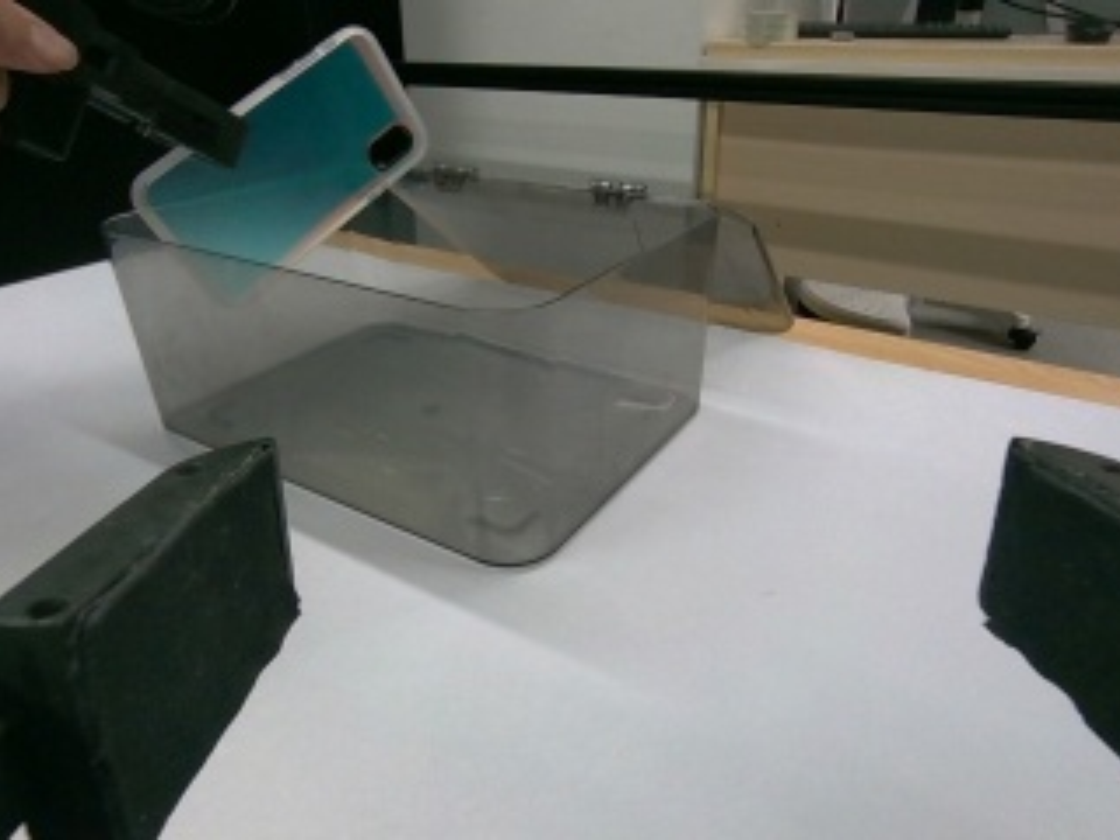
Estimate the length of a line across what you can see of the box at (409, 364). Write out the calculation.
Actual size ≈ 25.3 cm
Opposite edges: (137, 336), (698, 394)
Apparent size = √((698 - 137)² + (394 - 336)²) = 564 px
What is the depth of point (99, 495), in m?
0.315
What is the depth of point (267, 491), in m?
0.085
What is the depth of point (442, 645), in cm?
23.9
